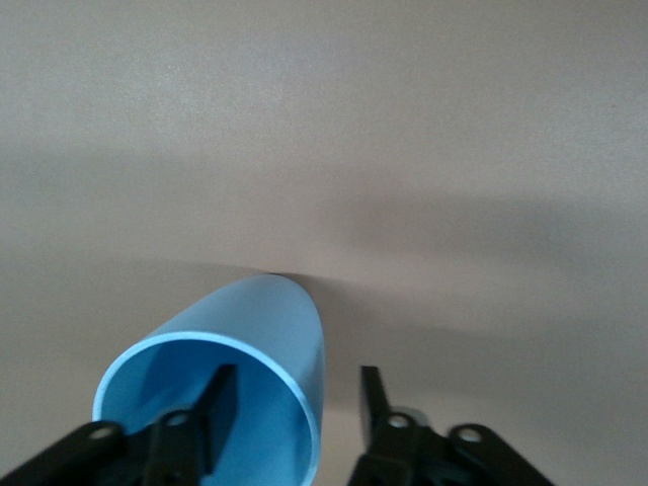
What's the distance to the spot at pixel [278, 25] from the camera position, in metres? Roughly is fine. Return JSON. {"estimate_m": 0.20}
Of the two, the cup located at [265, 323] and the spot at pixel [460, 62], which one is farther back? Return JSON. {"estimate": "spot at pixel [460, 62]"}
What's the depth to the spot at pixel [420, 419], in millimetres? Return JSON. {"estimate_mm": 116}
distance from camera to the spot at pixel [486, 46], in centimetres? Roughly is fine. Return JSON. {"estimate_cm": 19}
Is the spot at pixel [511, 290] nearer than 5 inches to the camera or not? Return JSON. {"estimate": false}
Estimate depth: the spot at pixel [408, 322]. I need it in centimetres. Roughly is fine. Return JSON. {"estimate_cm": 22}
